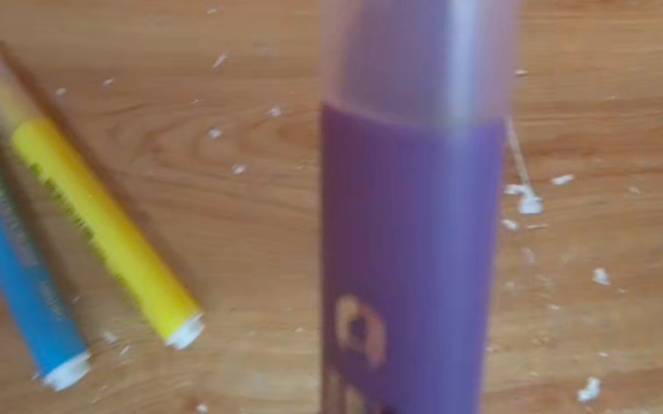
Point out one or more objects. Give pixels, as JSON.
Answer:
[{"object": "purple pen", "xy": [408, 289]}]

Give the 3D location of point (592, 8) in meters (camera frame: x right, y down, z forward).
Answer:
(0.138, -0.098, 0.284)

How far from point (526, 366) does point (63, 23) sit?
9.36 inches

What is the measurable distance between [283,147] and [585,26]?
6.59 inches

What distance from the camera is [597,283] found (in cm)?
25.6

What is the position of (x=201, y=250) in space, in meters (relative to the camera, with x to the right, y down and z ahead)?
(-0.050, 0.014, 0.238)

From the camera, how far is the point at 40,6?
24.9 centimetres

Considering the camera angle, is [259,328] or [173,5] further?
[173,5]

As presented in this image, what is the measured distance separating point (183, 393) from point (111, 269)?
0.166 feet

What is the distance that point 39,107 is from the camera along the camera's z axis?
0.241 m

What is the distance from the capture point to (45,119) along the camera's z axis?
233 mm

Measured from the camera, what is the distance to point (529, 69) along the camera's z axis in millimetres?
272

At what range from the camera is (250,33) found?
258mm

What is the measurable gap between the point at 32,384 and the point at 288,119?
13.0cm

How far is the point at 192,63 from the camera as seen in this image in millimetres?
252

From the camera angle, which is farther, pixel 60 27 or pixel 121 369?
pixel 60 27

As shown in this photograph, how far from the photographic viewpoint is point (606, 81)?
0.909ft
